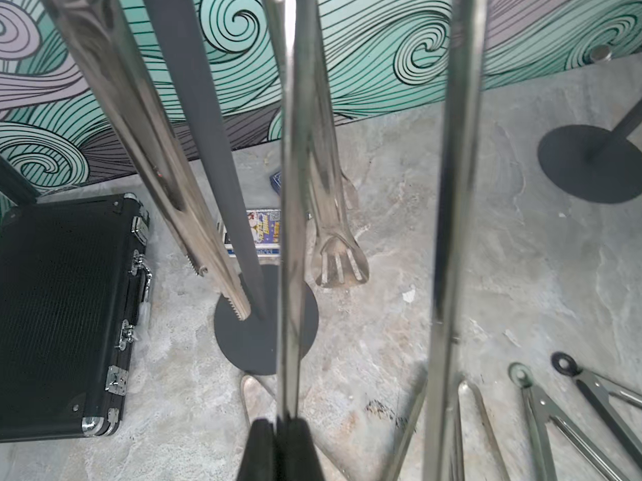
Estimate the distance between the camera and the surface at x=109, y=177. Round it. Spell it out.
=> Twenty-four inches.
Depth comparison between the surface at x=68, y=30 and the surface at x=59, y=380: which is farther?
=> The surface at x=59, y=380.
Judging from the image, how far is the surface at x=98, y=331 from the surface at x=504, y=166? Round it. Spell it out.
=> Twenty-four inches.
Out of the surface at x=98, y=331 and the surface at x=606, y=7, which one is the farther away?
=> The surface at x=606, y=7.
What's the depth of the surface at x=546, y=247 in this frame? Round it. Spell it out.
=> Twenty inches.
